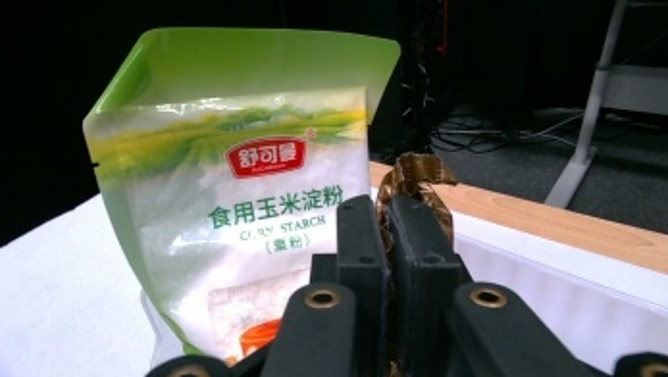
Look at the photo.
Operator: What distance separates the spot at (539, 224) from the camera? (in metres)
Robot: Approximately 0.378 metres
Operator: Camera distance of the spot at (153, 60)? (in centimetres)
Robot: Approximately 17.0 centimetres
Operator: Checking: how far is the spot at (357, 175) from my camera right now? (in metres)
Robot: Approximately 0.237 metres
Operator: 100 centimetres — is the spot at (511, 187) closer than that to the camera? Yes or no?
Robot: No
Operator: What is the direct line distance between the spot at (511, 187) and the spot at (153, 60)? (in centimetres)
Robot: Approximately 151.2 centimetres
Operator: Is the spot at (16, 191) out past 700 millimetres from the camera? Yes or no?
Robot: Yes
